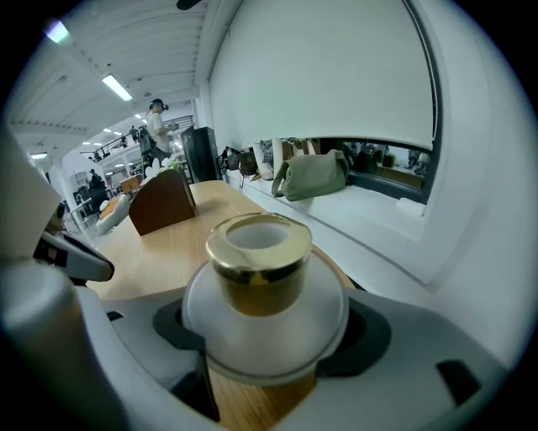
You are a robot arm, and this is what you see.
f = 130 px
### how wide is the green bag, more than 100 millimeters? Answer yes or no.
yes

